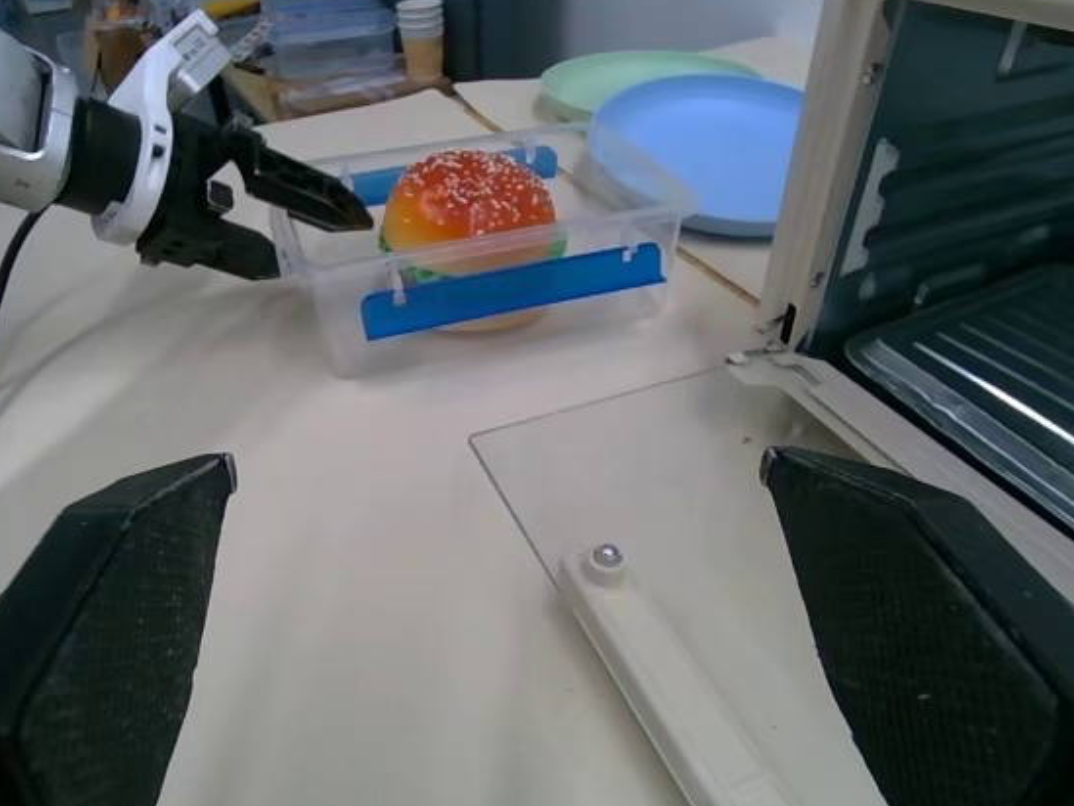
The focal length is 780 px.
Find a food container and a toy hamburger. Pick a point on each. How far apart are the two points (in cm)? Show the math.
Food container: at (394, 310), depth ≈ 35.2 cm
Toy hamburger: at (460, 196), depth ≈ 37.6 cm
Gap in the image plane ≈ 6.6 cm
Depth gap = 37.6 - 35.2 = 2.4 cm
Distance = √(gap in the image plane² + depth gap²) = √(6.6² + 2.4²) = 7.0 cm
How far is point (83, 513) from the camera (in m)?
0.076
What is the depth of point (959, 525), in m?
0.071
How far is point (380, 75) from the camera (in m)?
1.165
